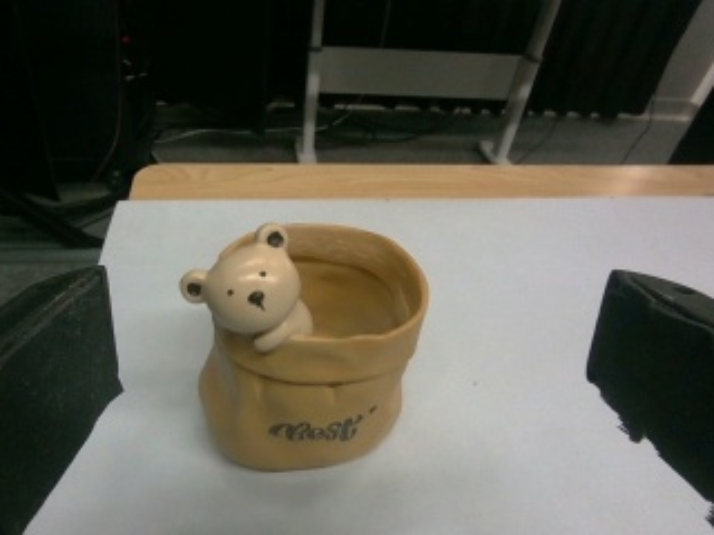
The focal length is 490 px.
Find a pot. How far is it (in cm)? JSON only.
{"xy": [317, 344], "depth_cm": 15.3}
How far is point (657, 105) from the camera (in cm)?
240.0
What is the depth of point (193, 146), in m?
1.833
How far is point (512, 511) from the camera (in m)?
0.194
